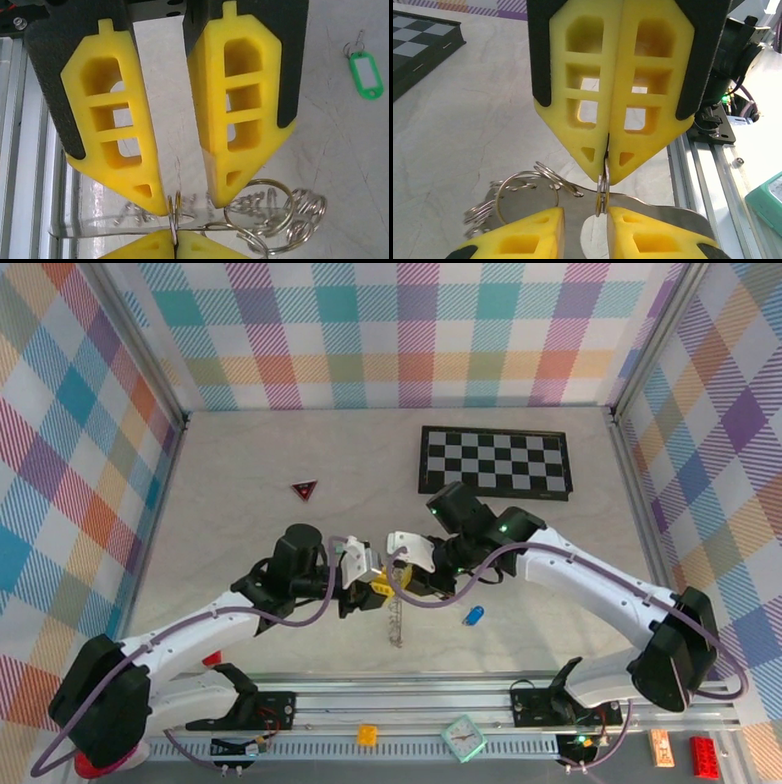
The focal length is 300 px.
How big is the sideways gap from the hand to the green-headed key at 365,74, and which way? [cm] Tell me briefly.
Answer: It comes to 17.9 cm right.
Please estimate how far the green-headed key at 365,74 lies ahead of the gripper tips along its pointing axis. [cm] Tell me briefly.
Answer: The green-headed key at 365,74: 20.7 cm.
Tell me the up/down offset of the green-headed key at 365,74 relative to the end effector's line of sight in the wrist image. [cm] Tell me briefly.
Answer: Target offset 0.1 cm up.
